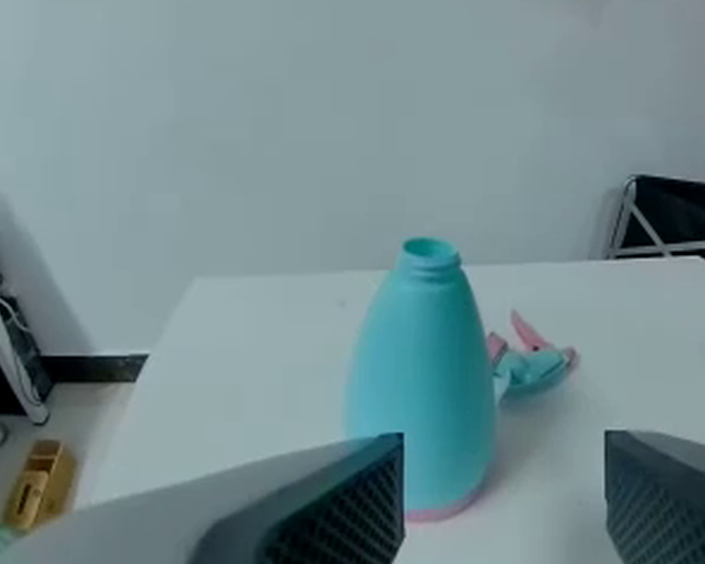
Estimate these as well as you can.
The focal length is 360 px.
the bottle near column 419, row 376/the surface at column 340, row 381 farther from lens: surface at column 340, row 381
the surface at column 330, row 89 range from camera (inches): 37.4
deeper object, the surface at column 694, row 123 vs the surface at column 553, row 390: surface at column 694, row 123
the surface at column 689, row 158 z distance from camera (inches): 39.0
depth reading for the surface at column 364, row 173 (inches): 41.7
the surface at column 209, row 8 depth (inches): 33.3
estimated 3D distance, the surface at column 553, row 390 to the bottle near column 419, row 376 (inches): 6.7
